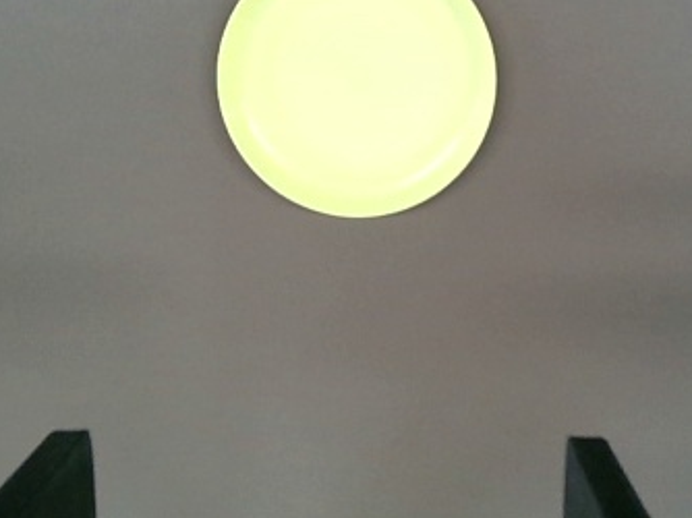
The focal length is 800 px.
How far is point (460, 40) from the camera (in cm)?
53.7
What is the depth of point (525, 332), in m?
0.590
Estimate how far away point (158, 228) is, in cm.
57.8
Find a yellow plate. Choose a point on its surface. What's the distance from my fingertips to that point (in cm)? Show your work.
Where the fingertips would meet: pixel (337, 456), depth ≈ 16.4 cm
Yellow plate: pixel (355, 73), depth ≈ 54.5 cm
Ahead = object depth − fingertip depth = 54.5 − 16.4 = 38.1 cm
Right of the fingertips ≈ -1.3 cm
Down from the fingertips ≈ -12.2 cm
Total distance = √(ahead² + right² + down²) = √(38.1² + (-1.3)² + (-12.2)²) = 40.0 cm
